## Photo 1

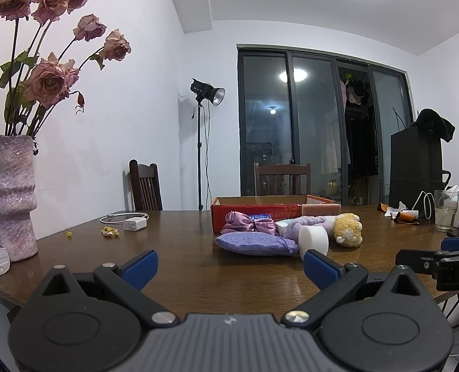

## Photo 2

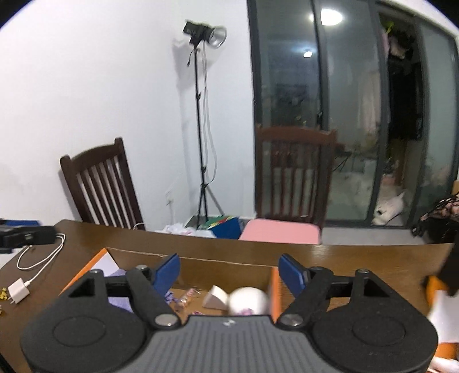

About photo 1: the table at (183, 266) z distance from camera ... 0.350 m.
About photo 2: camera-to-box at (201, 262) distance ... 0.342 m.
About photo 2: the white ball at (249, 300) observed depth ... 0.296 m.
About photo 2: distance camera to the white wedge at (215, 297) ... 0.315 m.
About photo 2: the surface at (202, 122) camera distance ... 1.616 m.
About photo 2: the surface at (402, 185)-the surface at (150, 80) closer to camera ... The surface at (150, 80).
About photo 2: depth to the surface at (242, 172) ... 1.801 m.
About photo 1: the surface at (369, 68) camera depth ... 2.230 m.
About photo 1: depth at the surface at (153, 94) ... 1.440 m.
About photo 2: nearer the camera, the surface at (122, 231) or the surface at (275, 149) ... The surface at (122, 231).
